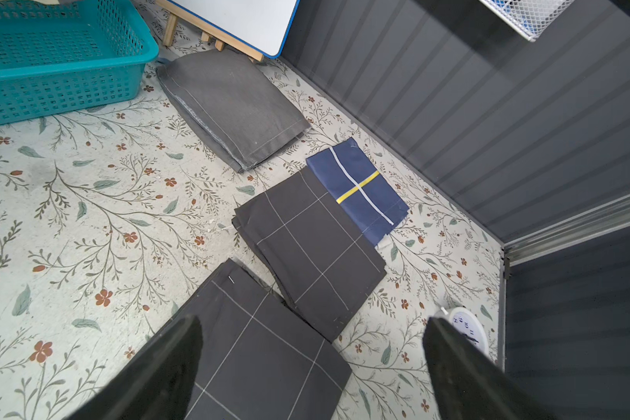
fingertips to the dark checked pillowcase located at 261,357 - 29.3 cm
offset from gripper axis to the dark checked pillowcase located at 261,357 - left: 7.2 cm and down: 24.6 cm
